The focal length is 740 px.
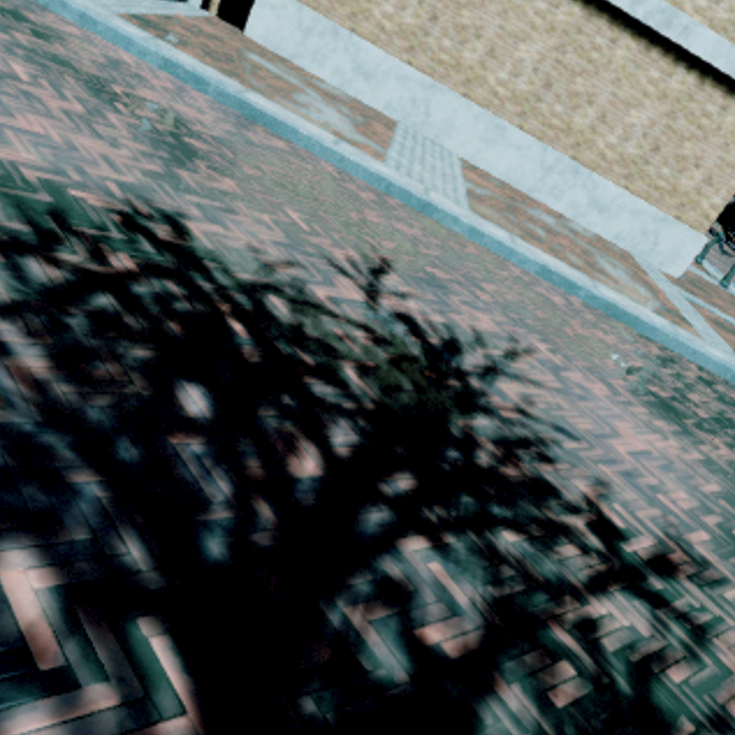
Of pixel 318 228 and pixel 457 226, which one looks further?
pixel 457 226

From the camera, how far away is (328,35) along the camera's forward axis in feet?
46.8

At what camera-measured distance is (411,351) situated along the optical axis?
5.23 metres

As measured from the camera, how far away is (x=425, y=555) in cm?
317

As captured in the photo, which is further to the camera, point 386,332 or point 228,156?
point 228,156

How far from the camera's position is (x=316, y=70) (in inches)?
571

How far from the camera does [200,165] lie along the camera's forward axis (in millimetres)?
6527

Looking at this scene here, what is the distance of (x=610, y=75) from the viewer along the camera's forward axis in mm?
14343

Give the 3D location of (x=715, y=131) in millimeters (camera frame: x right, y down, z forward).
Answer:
(6114, -4027, 14570)

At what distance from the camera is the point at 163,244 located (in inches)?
185

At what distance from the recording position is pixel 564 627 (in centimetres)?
322

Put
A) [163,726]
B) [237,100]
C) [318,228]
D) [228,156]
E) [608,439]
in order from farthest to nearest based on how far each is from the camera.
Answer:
[237,100]
[228,156]
[318,228]
[608,439]
[163,726]

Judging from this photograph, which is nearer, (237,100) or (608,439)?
(608,439)

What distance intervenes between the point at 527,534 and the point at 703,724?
116cm

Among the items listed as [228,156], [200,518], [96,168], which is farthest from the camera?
[228,156]

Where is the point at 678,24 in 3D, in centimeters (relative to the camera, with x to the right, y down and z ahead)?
(510, -553, 1392)

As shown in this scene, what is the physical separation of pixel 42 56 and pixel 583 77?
10158mm

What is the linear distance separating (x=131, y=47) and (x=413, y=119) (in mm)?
6794

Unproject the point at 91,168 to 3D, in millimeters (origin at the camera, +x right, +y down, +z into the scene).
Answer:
(-1891, -1312, 5218)

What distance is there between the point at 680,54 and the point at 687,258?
3.51 m

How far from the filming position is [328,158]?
30.3ft

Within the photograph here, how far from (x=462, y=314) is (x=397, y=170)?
13.4ft

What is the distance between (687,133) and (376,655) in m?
14.3
